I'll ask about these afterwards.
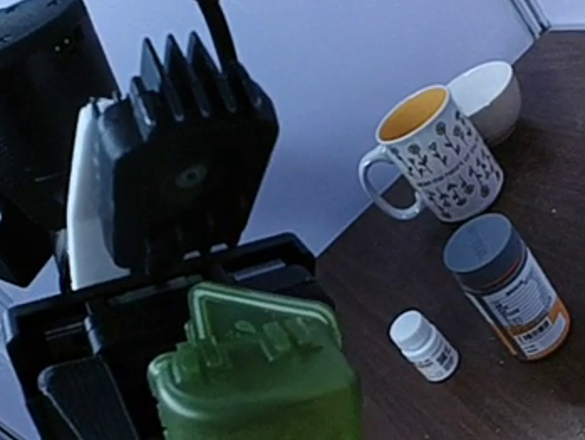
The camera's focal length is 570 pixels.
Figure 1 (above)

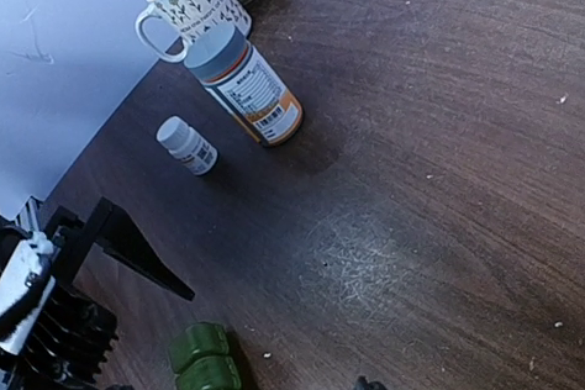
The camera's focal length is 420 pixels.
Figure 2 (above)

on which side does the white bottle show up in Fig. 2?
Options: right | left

left

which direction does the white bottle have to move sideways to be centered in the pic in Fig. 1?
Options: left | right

left

